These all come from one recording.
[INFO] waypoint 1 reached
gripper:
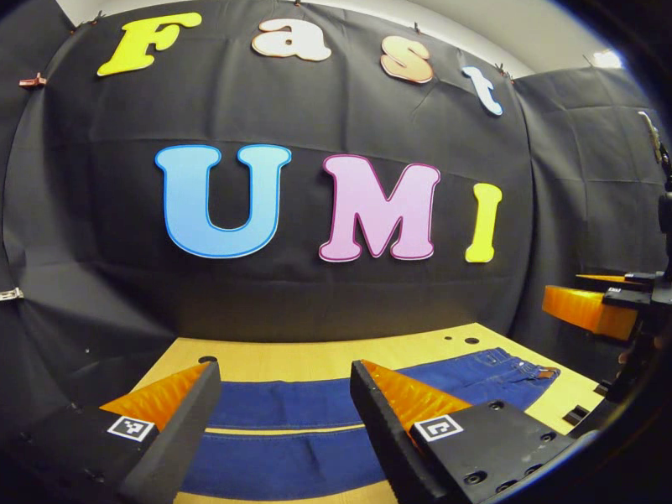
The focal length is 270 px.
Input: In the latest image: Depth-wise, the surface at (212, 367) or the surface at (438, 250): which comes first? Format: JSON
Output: {"estimate": "surface at (212, 367)"}
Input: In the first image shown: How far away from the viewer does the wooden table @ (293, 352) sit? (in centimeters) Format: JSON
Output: {"estimate_cm": 76.1}
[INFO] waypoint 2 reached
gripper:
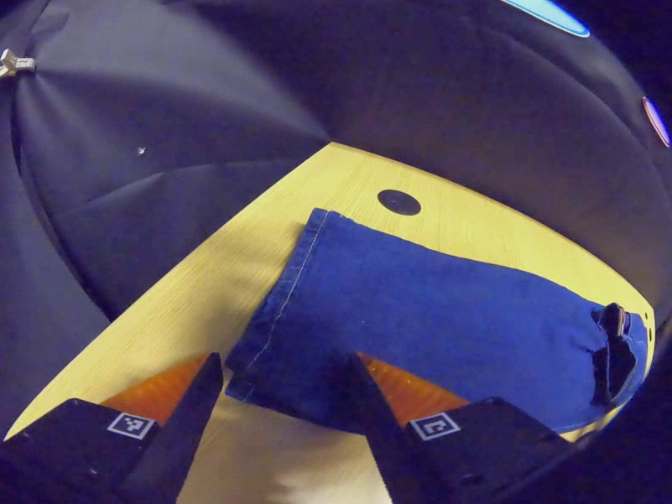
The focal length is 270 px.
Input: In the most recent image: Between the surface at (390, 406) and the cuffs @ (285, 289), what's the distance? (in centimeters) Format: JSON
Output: {"estimate_cm": 12.0}
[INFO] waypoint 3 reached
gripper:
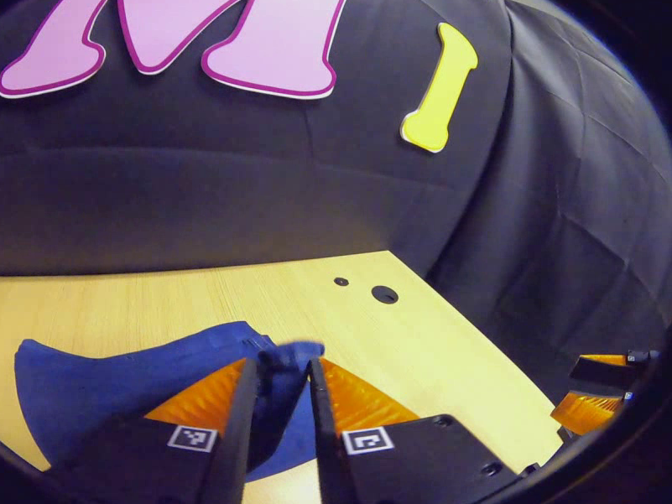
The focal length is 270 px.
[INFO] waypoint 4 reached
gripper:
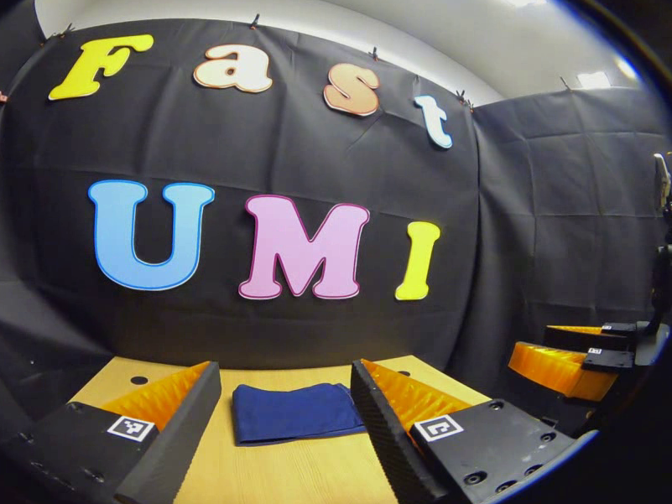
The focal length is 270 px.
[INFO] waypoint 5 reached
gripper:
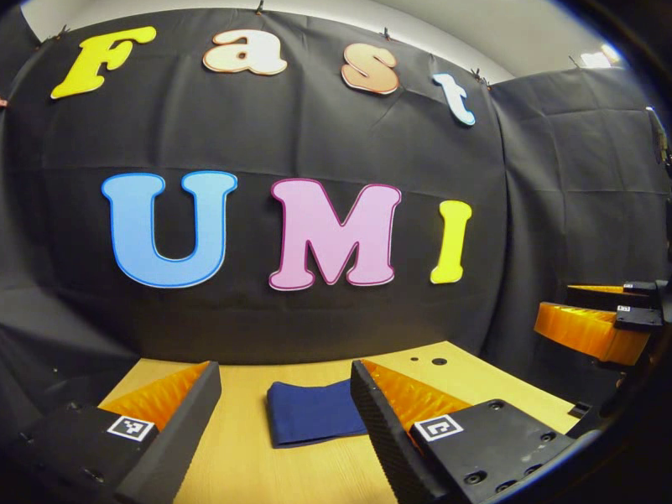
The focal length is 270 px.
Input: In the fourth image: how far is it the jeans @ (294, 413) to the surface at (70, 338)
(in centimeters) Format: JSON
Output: {"estimate_cm": 72.4}
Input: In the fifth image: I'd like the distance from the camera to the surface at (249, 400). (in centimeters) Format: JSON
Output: {"estimate_cm": 56.9}
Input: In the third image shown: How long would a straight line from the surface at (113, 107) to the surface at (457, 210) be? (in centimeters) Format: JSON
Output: {"estimate_cm": 72.8}
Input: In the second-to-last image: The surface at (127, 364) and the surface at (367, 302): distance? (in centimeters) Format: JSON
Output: {"estimate_cm": 83.3}
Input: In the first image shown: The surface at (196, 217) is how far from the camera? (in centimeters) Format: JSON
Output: {"estimate_cm": 57.5}
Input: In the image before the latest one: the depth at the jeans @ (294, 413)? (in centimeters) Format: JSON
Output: {"estimate_cm": 55.8}
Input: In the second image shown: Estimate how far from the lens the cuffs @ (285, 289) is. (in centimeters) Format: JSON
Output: {"estimate_cm": 18.7}
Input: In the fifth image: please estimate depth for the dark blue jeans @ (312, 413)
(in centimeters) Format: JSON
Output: {"estimate_cm": 52.6}
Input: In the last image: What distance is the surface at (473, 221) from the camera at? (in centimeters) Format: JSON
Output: {"estimate_cm": 87.6}
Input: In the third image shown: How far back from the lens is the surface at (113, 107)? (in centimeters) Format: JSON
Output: {"estimate_cm": 14.4}
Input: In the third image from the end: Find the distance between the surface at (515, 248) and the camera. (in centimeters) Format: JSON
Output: {"estimate_cm": 66.9}
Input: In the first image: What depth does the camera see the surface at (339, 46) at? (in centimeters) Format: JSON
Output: {"estimate_cm": 57.8}
